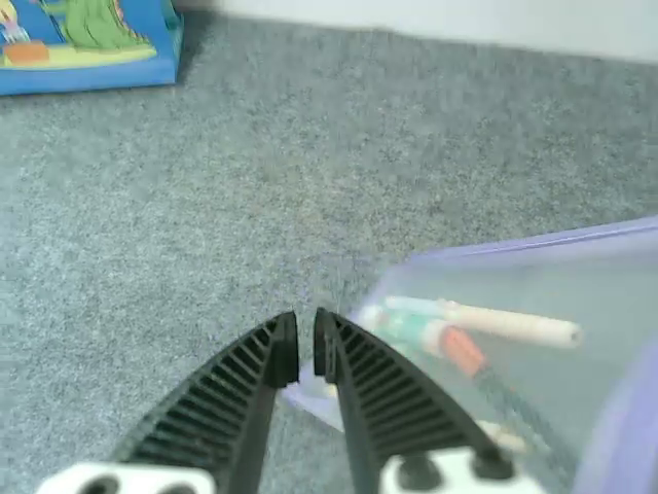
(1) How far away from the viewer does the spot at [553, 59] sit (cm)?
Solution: Its depth is about 44.2 centimetres.
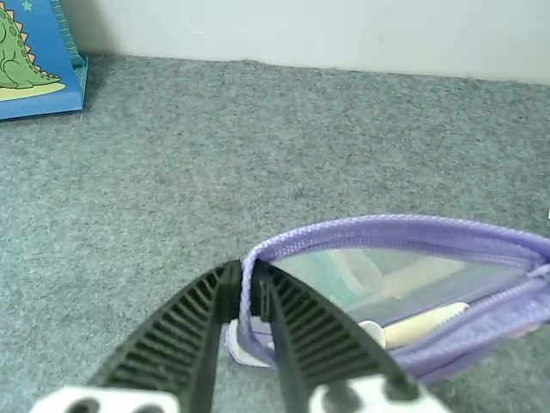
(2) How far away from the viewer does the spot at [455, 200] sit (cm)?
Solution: Its depth is about 39.4 centimetres.
